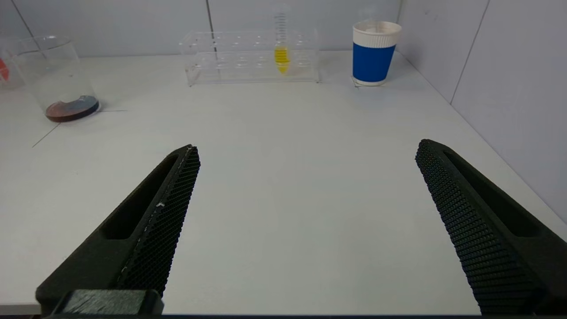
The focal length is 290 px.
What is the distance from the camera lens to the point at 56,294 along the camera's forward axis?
62 millimetres

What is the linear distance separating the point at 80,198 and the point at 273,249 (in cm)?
21.7

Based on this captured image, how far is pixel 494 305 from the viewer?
76mm

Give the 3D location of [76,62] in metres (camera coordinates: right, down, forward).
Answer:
(-0.301, -0.146, 0.412)

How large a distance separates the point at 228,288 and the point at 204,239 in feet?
0.179

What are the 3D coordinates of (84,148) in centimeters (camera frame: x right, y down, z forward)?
(-26.3, -2.0, 37.4)

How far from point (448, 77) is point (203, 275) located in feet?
1.465

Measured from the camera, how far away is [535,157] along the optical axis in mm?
296

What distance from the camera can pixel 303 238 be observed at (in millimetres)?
257

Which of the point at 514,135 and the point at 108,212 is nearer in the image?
the point at 108,212

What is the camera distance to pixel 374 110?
0.433 metres

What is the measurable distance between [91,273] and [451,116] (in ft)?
1.517

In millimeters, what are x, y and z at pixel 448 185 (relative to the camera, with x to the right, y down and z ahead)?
(56, 8, 99)

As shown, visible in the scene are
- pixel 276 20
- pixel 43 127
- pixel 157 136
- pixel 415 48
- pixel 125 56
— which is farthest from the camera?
pixel 125 56

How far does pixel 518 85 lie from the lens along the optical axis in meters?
0.314

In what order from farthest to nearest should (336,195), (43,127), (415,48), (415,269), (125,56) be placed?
1. (125,56)
2. (415,48)
3. (43,127)
4. (336,195)
5. (415,269)

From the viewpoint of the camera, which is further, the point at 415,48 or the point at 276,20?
the point at 276,20

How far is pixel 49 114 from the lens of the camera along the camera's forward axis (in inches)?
16.56

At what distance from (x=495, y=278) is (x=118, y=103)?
1.747ft

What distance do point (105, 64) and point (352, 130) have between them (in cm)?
55.8

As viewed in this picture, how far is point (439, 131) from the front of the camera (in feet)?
1.274

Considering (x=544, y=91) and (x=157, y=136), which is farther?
(x=157, y=136)

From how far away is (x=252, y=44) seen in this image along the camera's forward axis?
2.119ft
